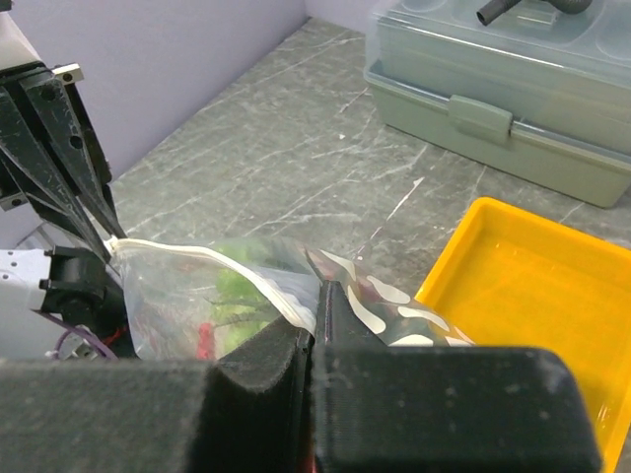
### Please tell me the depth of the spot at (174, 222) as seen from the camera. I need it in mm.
765 mm

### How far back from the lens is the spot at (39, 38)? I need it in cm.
67.7 cm

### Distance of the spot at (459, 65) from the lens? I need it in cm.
56.4 cm

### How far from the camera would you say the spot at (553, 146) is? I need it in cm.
53.5 cm

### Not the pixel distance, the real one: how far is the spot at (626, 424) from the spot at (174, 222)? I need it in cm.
69.4 cm

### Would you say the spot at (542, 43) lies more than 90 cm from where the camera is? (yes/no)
no

